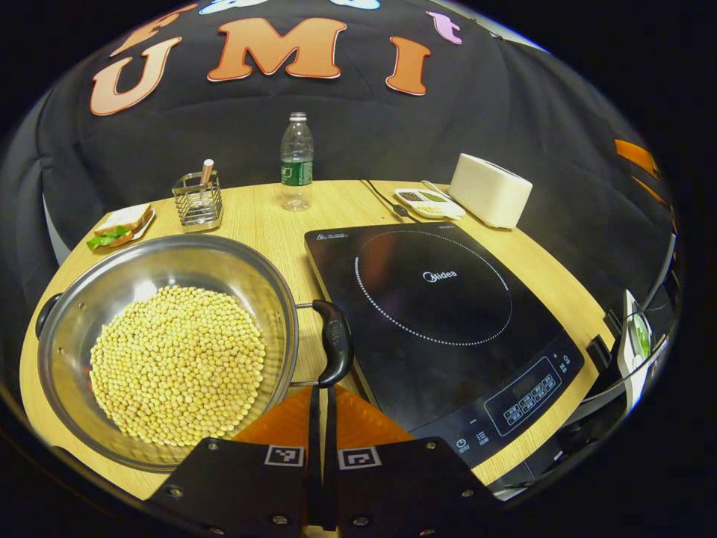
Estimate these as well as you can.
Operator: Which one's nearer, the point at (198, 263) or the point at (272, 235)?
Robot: the point at (198, 263)
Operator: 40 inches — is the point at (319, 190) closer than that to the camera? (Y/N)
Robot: Y
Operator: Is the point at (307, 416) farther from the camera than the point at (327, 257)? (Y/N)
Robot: N
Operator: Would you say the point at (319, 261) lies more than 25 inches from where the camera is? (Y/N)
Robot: N
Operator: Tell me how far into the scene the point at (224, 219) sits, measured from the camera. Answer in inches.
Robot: 16.0 inches
